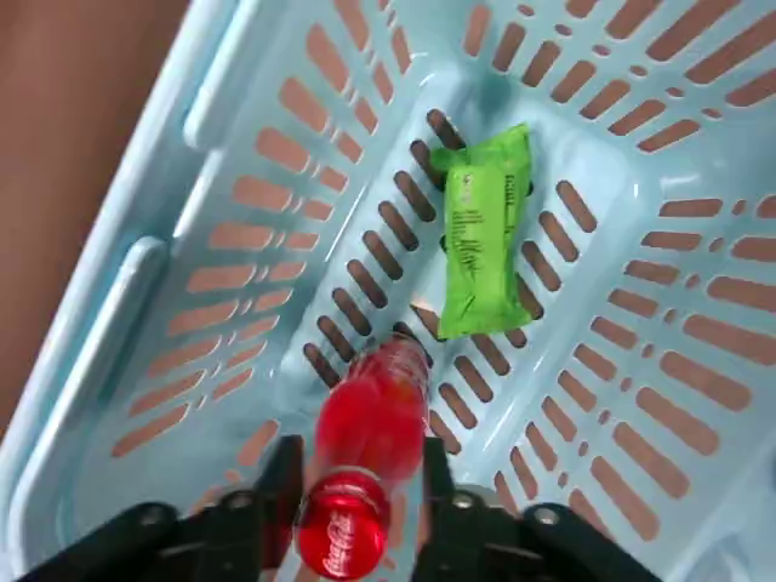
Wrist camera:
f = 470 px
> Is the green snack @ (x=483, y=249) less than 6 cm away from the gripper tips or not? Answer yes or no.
No.
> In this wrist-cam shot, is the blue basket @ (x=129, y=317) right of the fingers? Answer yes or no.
No.
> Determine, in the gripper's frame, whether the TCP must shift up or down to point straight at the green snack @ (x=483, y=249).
Go up.
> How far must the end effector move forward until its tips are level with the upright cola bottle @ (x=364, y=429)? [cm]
Roughly 1.1 cm ahead of the tips.
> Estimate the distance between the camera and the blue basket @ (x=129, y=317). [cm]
Depth: 15.1 cm.
